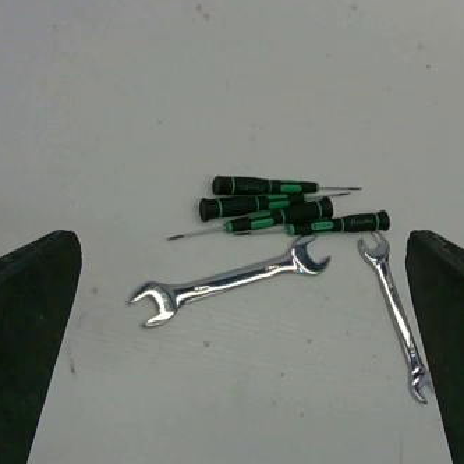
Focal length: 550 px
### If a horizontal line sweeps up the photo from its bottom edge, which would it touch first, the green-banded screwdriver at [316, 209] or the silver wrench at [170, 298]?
the silver wrench

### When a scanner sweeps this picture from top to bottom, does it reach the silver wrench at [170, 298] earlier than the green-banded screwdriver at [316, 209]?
no

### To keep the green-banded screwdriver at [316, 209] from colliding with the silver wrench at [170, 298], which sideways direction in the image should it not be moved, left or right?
left

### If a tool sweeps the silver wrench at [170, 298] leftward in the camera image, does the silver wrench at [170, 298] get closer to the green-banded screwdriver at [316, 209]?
no

